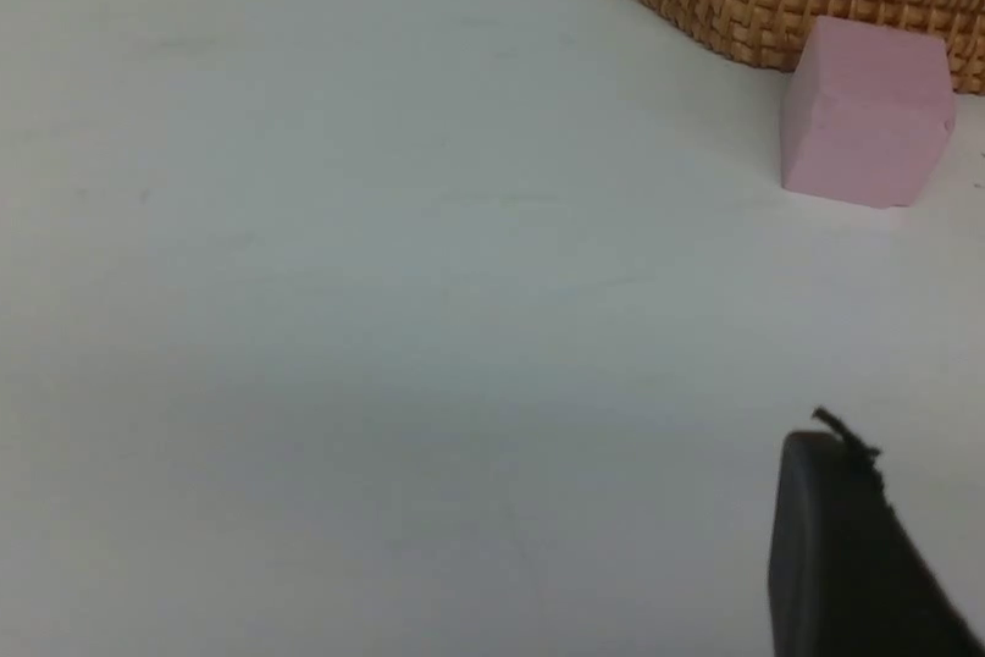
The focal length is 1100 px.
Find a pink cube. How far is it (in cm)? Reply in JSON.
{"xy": [868, 103], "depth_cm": 28.0}
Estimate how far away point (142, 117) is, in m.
0.299
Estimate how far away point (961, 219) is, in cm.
31.4
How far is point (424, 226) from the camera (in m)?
0.286
